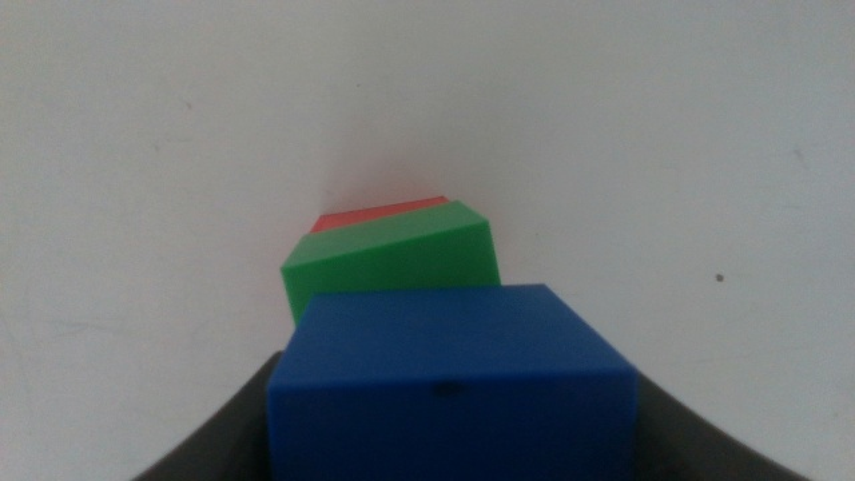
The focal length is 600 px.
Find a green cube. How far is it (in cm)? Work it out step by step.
Position in the image: (420, 249)
Edge pixels: (283, 278), (490, 240)
Size in pixels = √((490 - 283)² + (278 - 240)²) = 210 px
True size ≈ 5.3 cm
Depth = focal length × true size / size in pixels = 600 × 5.3 / 210 = 15.1 cm
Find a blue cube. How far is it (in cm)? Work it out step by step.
Position in the image: (441, 382)
Edge pixels: (269, 383), (636, 381)
Size in pixels = √((636 - 269)² + (383 - 381)²) = 367 px
True size ≈ 5.8 cm
Depth = focal length × true size / size in pixels = 600 × 5.8 / 367 = 9.5 cm
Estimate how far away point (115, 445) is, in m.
0.241
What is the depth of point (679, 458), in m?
0.077
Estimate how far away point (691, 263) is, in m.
0.255
